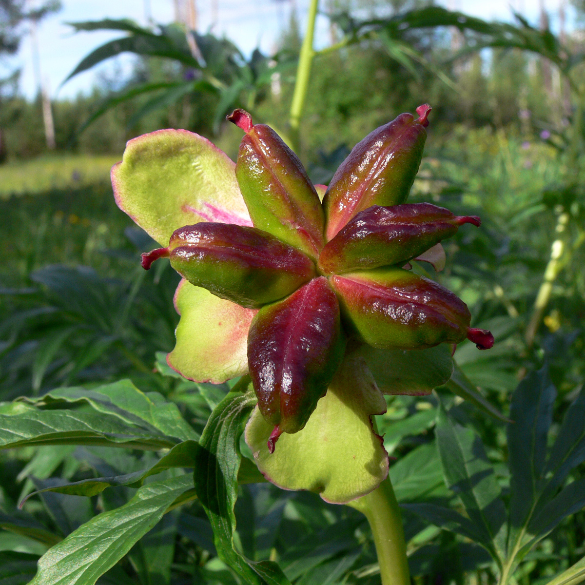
What's the z-distance of the star-shaped seed pod at <299, 283> from the camera? I need it in m. 0.149 metres
Which has the larger distance to the camera, the spot at <85, 306> or the spot at <446, 220>? the spot at <85, 306>
Need depth of the petal with pink edge at <328, 441> from the camera. I need it in m. 0.152 metres
